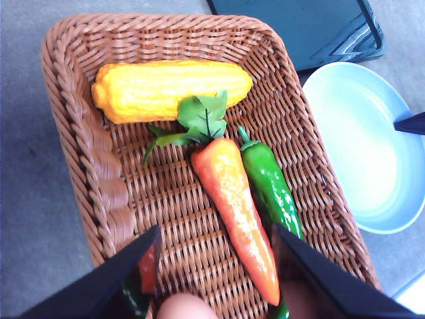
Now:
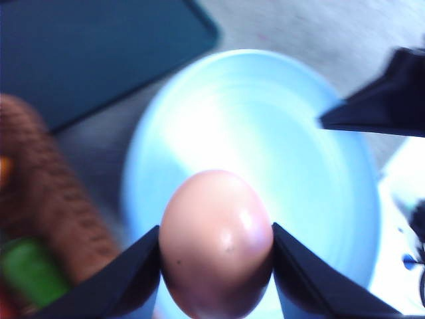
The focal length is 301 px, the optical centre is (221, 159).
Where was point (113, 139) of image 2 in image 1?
hidden
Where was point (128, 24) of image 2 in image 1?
[324, 14]
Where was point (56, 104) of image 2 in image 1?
hidden
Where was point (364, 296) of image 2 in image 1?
on the gripper
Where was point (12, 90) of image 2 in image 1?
hidden
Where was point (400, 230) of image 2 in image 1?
out of view
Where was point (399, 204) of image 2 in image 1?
out of view
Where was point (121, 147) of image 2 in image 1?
hidden
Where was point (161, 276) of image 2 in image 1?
on the gripper
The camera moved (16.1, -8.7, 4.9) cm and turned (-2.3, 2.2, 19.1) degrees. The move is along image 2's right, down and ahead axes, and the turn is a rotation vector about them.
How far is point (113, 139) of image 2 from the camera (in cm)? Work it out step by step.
In image 1: hidden, so can't triangulate
Depth by eye: about 30.5 cm
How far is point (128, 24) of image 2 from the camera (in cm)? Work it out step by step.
In image 1: (324, 14)
Lens distortion: small
Corrected for the turn = (324, 14) rotated by (2.3, -2.2, -19.1) degrees = (258, -24)
Parallax in x = 258 - 128 = 130 px
Pixels from centre = 258 - 221 = 37 px
Depth = (focal length * move right - pixels from centre * move ahead) / parallax = (301 * 16.1 - 37 * 4.9) / 130 = (4846.1 - 181.3) / 130 = 4664.8 / 130 = 35.9 cm
